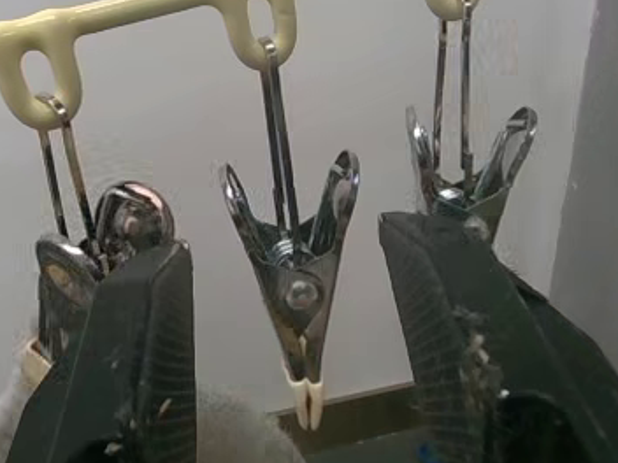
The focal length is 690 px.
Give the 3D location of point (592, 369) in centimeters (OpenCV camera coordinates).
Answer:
(2.7, 1.3, 7.1)

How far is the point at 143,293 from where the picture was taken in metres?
0.082

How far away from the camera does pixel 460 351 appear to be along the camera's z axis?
7.4 cm

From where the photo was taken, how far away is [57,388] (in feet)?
0.231

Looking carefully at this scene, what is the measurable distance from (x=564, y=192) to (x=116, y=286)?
96.2cm

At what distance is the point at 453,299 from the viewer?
7.9 cm

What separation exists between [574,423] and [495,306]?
0.015 meters

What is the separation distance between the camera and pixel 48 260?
0.151 m

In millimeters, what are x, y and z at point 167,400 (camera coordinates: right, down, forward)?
(-16, 19, 77)

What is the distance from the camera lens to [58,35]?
0.527 ft

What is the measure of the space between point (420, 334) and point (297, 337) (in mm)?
82

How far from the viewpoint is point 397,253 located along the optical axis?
3.98 inches

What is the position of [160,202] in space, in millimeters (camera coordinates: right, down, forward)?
(-31, -6, 144)

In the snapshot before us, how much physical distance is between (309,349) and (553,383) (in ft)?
0.334

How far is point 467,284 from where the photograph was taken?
8.0 cm

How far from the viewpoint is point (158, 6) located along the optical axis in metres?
0.171
